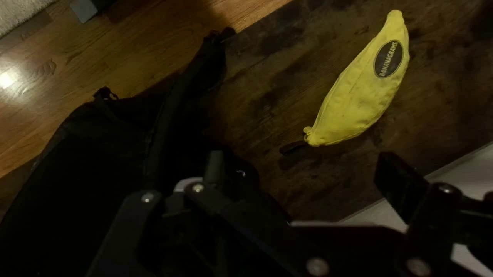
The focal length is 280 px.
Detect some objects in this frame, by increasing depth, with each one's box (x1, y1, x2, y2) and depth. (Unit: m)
1. black backpack: [0, 28, 258, 277], 0.366 m
2. yellow banana pouch: [304, 10, 409, 147], 0.382 m

